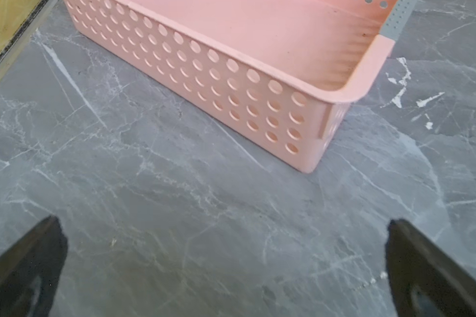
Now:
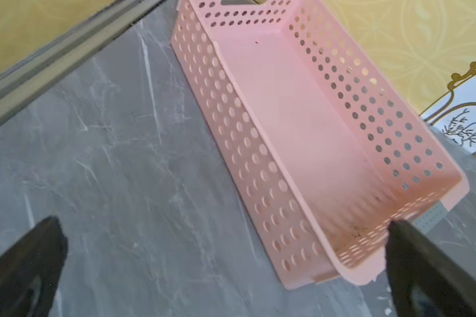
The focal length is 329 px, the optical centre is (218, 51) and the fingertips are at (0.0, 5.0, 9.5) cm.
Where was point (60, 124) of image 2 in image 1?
out of view
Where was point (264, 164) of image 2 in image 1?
[225, 70]
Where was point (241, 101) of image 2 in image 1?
[165, 25]
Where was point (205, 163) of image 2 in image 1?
[165, 114]
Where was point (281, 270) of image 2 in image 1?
[290, 157]
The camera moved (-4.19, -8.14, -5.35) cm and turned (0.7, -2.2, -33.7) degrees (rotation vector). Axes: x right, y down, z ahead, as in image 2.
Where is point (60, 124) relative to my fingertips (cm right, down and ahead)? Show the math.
In image 1: out of view, so can't triangulate
Depth by eye ≈ 29.0 cm
Right of the camera ≈ -13.9 cm
Down from the camera ≈ 6.1 cm
Offset = (right, down, depth) − fingertips = (-13.9, 6.1, 29.0) − (0.0, 5.0, 9.5) = (-13.9, 1.1, 19.5) cm
Would the fingertips close on that exact spot? no
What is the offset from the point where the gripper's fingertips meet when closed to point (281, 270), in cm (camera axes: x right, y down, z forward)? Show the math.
In image 1: (290, 157)
Lens distortion: small, but non-square pixels can throw off triangulation
Depth by eye ≈ 27.2 cm
Right of the camera ≈ 5.2 cm
Down from the camera ≈ 17.0 cm
Offset = (right, down, depth) − fingertips = (5.2, 17.0, 27.2) − (0.0, 5.0, 9.5) = (5.2, 12.0, 17.7) cm
Would the fingertips close on that exact spot? no
